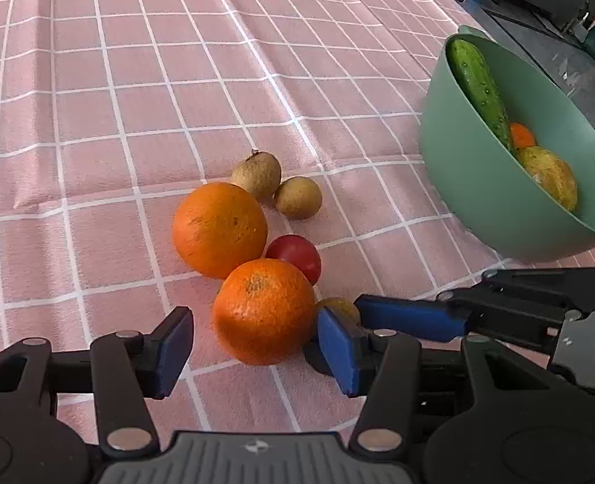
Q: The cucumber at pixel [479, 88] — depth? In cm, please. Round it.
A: 26 centimetres from the camera.
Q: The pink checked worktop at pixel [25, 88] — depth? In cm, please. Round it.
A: 21 centimetres from the camera.
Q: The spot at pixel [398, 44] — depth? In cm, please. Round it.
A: 40 centimetres from the camera.
